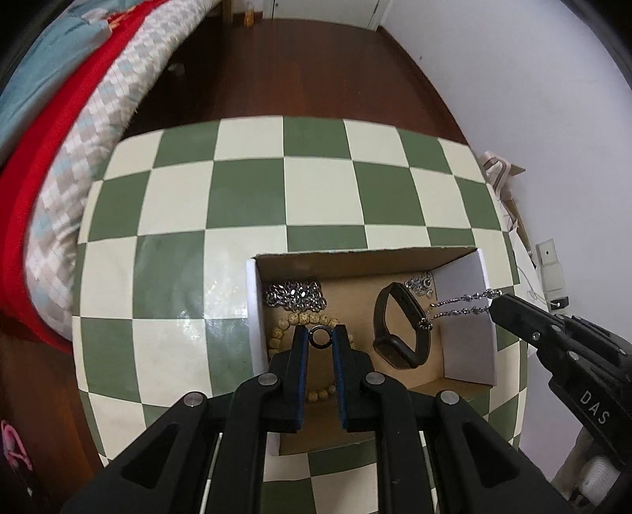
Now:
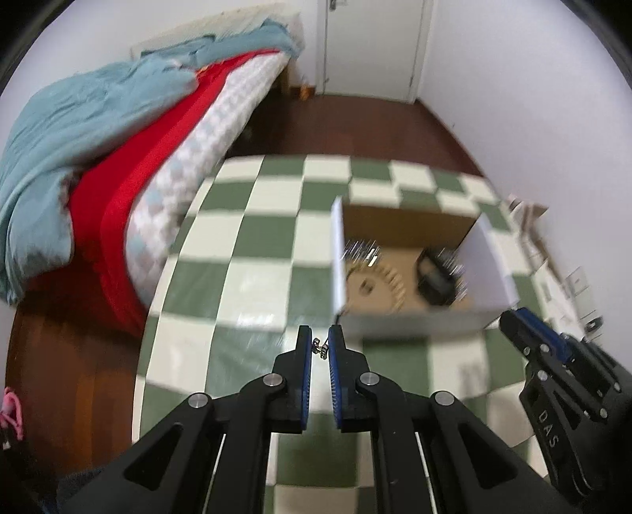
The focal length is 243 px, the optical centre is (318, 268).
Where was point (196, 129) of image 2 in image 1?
[90, 102]
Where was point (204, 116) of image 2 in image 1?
[103, 79]
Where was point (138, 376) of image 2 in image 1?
[98, 453]
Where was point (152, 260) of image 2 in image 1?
[61, 308]
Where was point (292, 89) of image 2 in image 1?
[235, 15]
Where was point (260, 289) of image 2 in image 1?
[173, 360]
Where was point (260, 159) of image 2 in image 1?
[158, 136]
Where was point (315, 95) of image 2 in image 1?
[263, 19]
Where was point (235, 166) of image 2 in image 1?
[128, 151]
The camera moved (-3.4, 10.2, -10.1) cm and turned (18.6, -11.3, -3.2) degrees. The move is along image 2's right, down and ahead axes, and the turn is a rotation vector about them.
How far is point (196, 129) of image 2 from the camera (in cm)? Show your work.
In image 1: (90, 102)
Lens distortion: too large to triangulate
Depth by eye ~ 44.6 cm
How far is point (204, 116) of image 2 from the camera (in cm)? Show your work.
In image 1: (103, 79)
Lens distortion: too large to triangulate
Depth by eye ~ 48.4 cm
